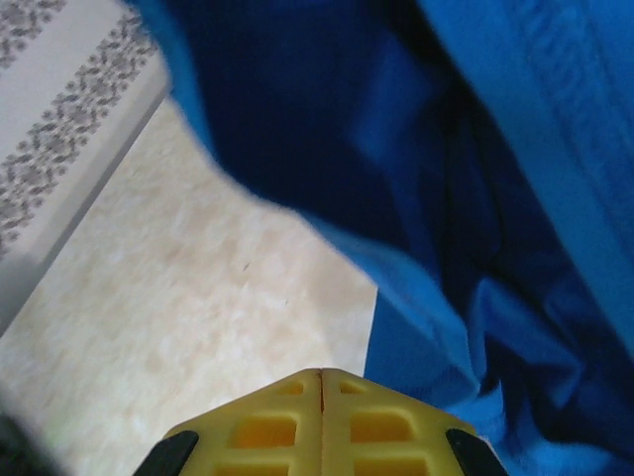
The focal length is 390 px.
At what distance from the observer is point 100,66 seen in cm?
63.3

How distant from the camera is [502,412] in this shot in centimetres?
15.5

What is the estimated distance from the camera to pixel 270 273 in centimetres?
29.5

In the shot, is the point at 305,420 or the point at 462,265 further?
the point at 462,265

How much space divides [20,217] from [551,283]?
0.674m

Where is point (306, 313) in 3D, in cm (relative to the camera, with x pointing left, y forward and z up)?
(0.7, 25.7, -4.7)

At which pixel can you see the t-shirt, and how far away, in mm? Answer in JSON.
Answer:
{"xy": [515, 198], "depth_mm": 202}

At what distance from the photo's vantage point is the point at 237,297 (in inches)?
11.82

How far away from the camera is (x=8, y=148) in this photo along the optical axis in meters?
0.551

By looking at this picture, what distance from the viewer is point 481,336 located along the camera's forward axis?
168 millimetres

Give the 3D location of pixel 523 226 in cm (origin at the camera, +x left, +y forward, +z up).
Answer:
(-10.4, 19.5, 0.8)

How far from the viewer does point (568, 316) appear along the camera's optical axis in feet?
0.558

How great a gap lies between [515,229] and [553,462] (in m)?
0.105

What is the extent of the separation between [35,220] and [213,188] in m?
0.367

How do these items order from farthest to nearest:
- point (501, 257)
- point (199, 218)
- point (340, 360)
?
point (199, 218) > point (340, 360) > point (501, 257)

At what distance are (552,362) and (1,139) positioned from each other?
69.3cm

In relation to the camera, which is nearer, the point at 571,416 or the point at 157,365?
the point at 571,416

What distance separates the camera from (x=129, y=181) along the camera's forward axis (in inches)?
21.18
